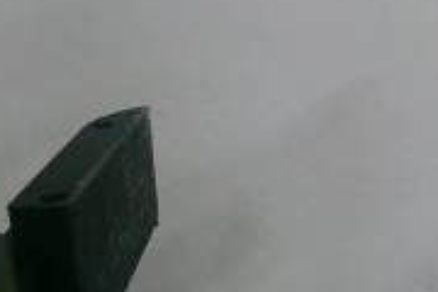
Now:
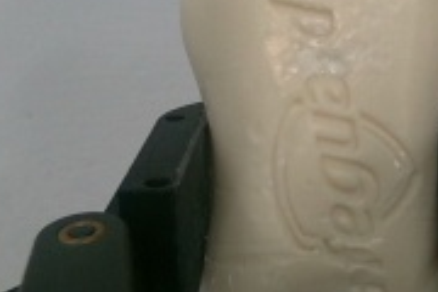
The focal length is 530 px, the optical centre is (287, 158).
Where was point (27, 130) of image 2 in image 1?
out of view
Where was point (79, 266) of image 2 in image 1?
on the gripper
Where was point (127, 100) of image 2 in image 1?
out of view
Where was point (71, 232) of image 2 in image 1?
on the gripper
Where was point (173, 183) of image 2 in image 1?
on the gripper
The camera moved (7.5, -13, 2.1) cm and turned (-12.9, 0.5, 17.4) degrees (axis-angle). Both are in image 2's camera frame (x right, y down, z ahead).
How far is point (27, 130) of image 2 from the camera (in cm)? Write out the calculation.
Same point in image 1: out of view, so can't triangulate
Estimated depth ≈ 15.0 cm
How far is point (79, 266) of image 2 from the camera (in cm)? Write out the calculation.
Same point in image 1: it moves with the camera, so can't triangulate
Estimated depth ≈ 6.8 cm
